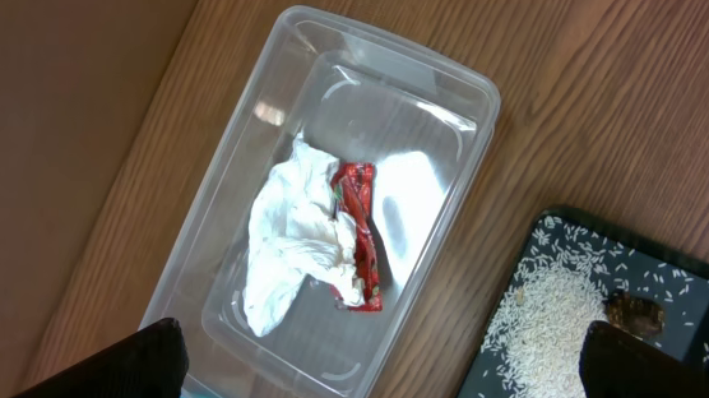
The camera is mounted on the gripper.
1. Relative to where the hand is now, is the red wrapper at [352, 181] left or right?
left
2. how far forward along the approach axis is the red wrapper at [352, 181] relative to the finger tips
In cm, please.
28.5
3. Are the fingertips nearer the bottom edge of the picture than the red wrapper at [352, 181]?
yes
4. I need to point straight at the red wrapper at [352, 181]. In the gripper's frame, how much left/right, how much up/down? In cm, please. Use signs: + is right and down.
[-2.9, 8.2]
